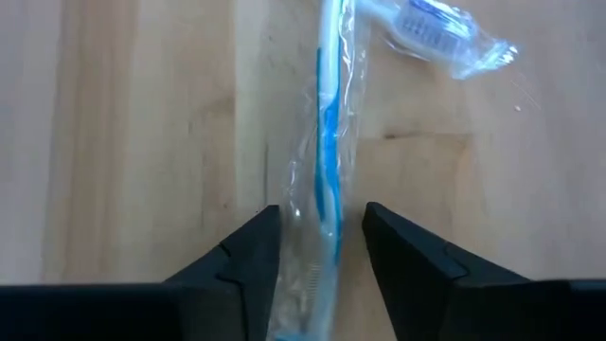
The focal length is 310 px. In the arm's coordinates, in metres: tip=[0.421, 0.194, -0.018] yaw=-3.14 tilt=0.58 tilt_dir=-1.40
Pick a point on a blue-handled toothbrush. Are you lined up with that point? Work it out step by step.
Blue-handled toothbrush: pixel (328, 162)
Where the gripper would land: (331, 220)
Gap right in the picture ≈ -0.001 m
Gap up in the picture ≈ 0.015 m
Picture right, in the arm's axes = (cos(yaw), sin(yaw)) = (cos(-3.14), sin(-3.14)) = (-1.000, -0.002)
Picture up, in the arm's axes = (-sin(yaw), cos(yaw)) = (0.002, -1.000)
Move = gap right × picture right + gap up × picture up = -0.001 × (-1.000, -0.002) + 0.015 × (0.002, -1.000) = (0.001, -0.015) m
Target = tip + move = (0.421, 0.194) + (0.001, -0.015) = (0.422, 0.179) m
Length of the move = √(0.001² + (-0.015)²) = 0.015 m
Lined up (within 0.02 m)? 0.015 < 0.02, so yes
